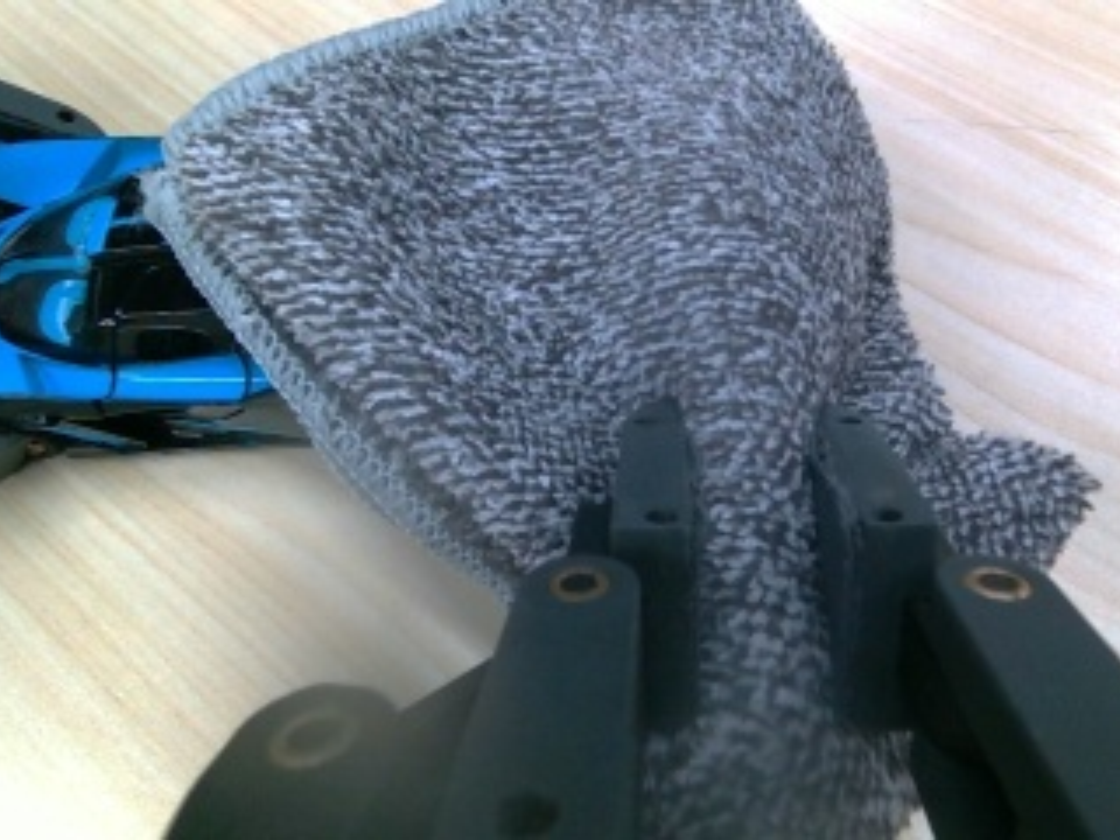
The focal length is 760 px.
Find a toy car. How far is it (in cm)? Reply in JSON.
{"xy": [85, 348], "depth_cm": 14.1}
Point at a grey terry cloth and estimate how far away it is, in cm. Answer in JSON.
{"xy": [523, 218], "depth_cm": 10.9}
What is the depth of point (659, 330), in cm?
10.1
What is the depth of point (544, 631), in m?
0.061
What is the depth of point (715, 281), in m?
0.103
